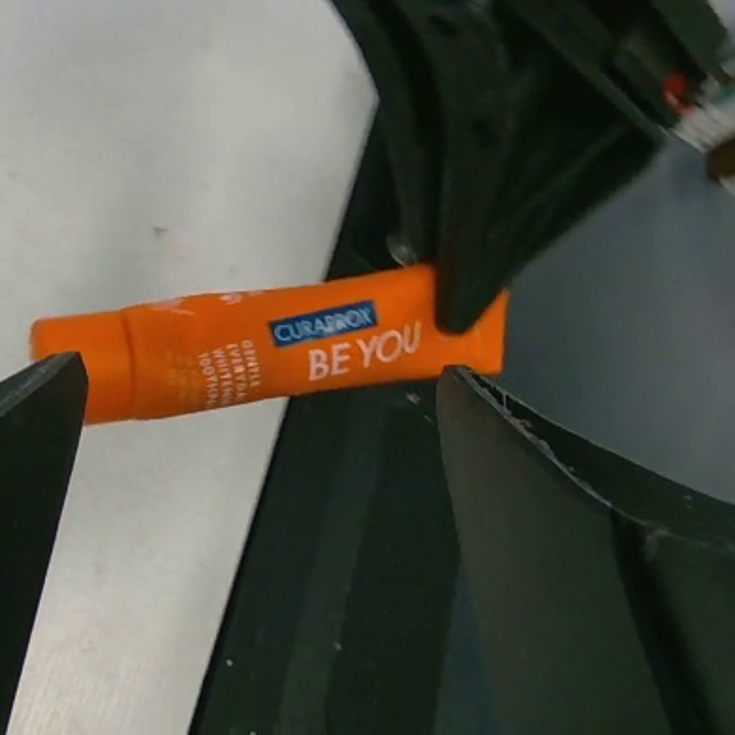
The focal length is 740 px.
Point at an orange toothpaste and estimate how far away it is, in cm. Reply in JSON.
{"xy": [213, 350], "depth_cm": 18.9}
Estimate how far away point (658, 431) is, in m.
0.58
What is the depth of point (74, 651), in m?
0.33
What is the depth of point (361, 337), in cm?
20.7
